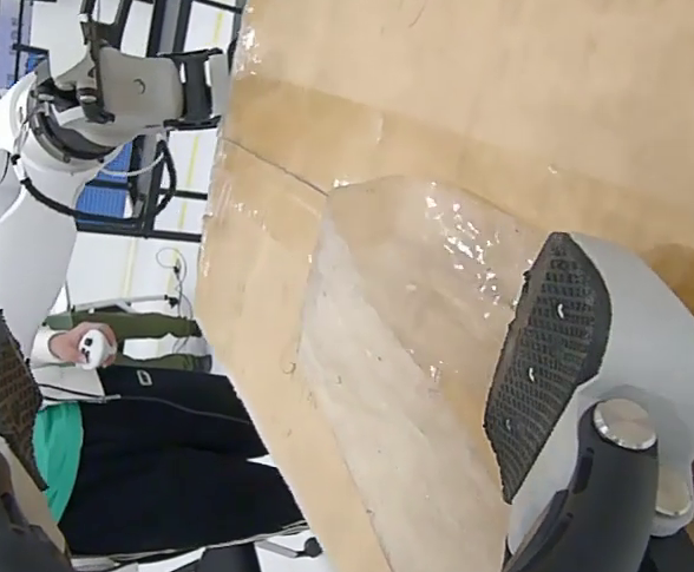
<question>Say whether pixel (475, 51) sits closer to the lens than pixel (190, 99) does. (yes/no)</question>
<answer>yes</answer>
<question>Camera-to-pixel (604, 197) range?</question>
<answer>114 mm</answer>
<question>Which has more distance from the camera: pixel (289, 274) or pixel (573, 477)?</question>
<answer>pixel (289, 274)</answer>
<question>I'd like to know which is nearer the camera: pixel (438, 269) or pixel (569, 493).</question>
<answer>pixel (569, 493)</answer>
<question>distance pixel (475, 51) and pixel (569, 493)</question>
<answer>120 mm</answer>
